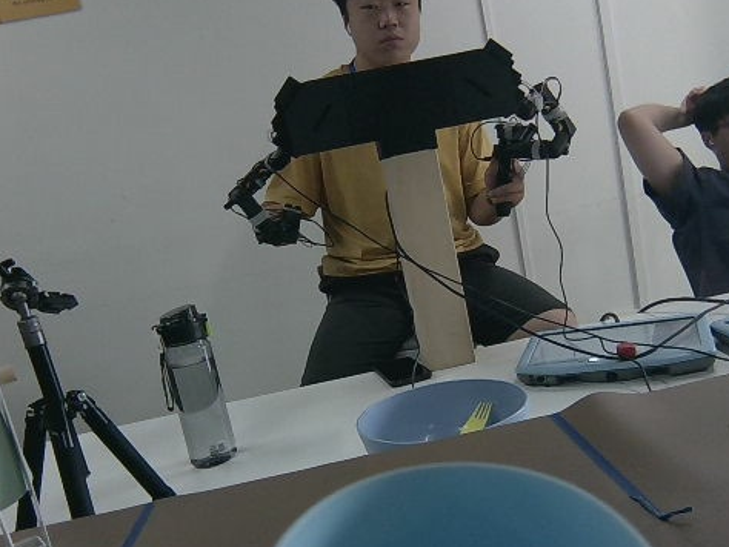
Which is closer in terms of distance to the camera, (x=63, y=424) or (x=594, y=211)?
(x=63, y=424)

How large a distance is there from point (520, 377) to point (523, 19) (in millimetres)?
1790

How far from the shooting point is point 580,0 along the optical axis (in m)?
2.533

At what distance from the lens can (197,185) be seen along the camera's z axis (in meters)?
2.477

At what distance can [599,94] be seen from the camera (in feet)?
8.453

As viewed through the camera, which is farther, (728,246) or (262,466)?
(728,246)

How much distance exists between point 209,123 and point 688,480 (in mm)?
2192

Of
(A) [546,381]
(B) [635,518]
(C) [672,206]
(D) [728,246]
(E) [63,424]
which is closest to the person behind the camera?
(B) [635,518]

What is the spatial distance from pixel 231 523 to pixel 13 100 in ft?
7.201

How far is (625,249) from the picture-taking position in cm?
264.8

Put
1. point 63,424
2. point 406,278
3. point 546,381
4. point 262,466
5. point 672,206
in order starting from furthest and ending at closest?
1. point 672,206
2. point 406,278
3. point 546,381
4. point 262,466
5. point 63,424

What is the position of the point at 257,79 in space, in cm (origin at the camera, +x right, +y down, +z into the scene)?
(-35.5, -64.9, 246.1)

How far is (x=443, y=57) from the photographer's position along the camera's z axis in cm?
123.4

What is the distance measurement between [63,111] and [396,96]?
5.164ft

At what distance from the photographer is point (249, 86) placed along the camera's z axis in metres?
2.461

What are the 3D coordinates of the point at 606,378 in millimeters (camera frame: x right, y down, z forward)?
(360, 157, 1040)

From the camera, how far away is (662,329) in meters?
1.149

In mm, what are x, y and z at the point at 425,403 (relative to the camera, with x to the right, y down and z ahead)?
(75, 161, 876)

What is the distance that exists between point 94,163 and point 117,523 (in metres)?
1.992

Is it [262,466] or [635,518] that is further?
[262,466]

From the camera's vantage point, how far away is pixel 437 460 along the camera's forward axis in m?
0.641

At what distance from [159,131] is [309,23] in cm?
61.7

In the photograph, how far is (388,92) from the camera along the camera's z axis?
1.238 m
